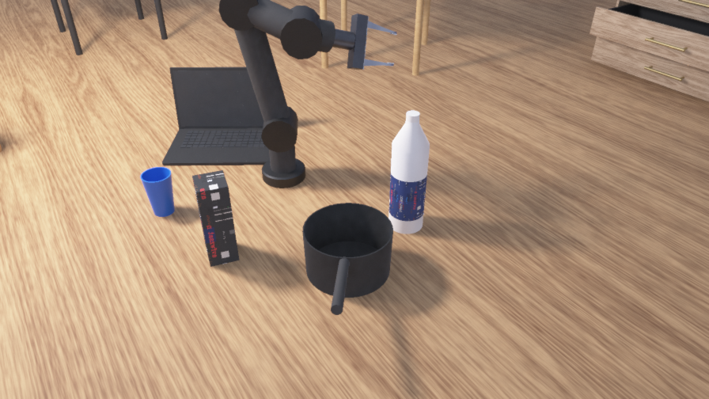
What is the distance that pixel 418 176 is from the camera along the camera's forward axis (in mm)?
1297

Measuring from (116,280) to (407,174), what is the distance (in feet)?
2.306

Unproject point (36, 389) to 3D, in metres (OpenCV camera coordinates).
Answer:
(-0.581, 0.346, 1.008)

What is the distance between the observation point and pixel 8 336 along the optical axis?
111.1cm

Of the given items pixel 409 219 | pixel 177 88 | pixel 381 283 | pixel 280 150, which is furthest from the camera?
pixel 177 88

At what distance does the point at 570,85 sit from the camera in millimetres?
2173

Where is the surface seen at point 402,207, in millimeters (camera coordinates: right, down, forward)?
(117, 18, 1345)

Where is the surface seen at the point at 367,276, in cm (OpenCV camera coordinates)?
(2.8, 16.5, 117.9)

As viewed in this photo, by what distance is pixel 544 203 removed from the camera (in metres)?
1.503

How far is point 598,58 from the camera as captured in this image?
7.668ft

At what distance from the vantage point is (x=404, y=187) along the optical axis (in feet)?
4.302

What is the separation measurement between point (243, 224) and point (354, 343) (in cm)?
48.4

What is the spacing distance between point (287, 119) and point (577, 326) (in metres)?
0.863

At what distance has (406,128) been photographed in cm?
125.6

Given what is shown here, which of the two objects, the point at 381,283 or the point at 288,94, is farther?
the point at 288,94

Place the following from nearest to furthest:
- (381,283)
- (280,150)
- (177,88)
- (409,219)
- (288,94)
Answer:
(381,283) < (409,219) < (280,150) < (177,88) < (288,94)

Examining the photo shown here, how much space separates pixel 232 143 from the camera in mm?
1745

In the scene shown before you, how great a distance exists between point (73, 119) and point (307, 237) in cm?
114.2

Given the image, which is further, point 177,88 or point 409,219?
point 177,88

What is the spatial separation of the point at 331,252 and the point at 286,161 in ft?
1.137

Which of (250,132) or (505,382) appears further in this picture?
(250,132)

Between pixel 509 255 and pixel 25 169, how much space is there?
1.400 m

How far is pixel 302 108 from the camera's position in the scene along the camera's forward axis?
1987mm
